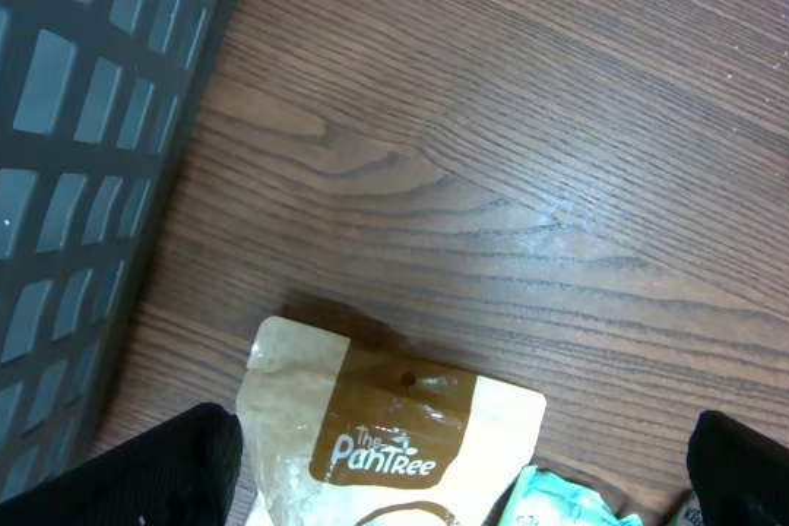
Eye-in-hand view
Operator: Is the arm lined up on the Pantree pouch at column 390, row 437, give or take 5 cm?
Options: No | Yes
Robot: No
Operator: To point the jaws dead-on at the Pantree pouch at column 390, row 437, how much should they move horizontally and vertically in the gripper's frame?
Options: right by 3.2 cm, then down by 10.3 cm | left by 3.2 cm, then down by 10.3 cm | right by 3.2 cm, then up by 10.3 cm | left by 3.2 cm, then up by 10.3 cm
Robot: left by 3.2 cm, then down by 10.3 cm
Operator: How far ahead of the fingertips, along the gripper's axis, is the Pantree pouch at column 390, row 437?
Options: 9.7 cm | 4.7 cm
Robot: 9.7 cm
